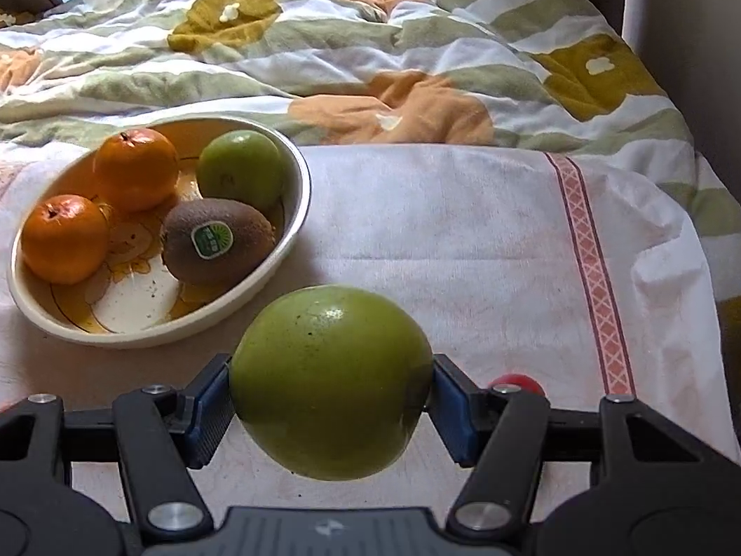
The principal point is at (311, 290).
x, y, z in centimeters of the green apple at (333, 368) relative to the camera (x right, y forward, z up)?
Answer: (0.2, 11.0, -2.7)
